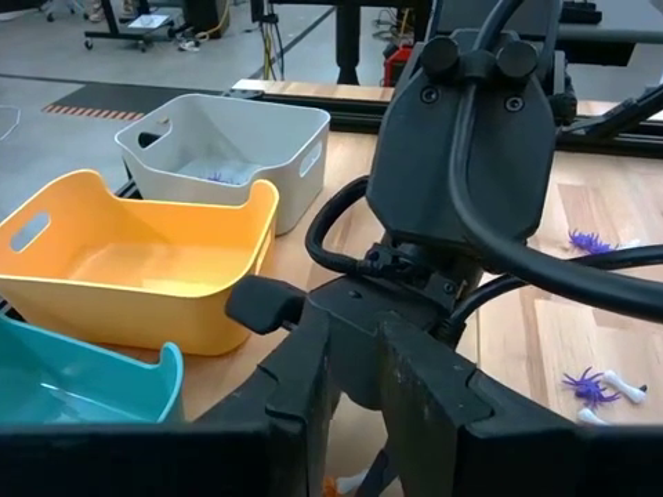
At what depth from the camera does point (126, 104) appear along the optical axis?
2910 mm

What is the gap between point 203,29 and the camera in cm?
392.7

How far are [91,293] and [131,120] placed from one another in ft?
9.149

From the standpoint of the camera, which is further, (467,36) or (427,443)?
(467,36)

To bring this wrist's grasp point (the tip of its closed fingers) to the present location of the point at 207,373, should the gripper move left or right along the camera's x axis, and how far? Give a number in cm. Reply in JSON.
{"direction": "left", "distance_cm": 9.4}

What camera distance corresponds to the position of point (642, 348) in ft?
1.093

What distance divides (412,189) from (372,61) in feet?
10.475

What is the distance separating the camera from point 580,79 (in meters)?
0.854

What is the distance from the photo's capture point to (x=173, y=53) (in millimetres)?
3704

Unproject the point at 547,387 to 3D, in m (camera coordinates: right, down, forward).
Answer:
(0.147, 0.095, 0.308)

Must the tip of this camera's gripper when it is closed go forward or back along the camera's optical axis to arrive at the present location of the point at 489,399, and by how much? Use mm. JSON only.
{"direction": "back", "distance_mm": 44}

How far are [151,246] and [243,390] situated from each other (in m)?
0.387

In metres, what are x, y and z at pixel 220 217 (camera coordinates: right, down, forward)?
(-0.099, -0.027, 0.394)

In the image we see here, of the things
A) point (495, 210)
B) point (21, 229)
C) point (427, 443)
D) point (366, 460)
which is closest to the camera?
point (427, 443)

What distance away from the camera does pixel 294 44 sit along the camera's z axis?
3.699m

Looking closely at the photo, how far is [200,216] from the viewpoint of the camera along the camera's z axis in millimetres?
396

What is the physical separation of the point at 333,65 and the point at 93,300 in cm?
331.6

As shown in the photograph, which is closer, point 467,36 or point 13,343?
point 467,36

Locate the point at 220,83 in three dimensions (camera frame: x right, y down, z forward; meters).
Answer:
(-0.788, -1.166, 3.135)

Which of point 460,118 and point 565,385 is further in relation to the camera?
point 565,385

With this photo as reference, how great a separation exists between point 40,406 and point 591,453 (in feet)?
1.138

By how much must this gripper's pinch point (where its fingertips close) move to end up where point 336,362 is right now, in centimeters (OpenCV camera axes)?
(-0.4, 2.0, 4.8)

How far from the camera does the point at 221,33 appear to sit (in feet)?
13.323

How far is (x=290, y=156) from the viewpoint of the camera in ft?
1.697

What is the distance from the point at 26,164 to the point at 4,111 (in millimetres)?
932

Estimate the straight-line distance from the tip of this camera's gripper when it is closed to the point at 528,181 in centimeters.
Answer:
7.9

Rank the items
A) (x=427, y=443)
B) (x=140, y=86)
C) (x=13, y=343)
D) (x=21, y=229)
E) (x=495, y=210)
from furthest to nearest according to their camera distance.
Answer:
(x=140, y=86), (x=21, y=229), (x=13, y=343), (x=495, y=210), (x=427, y=443)
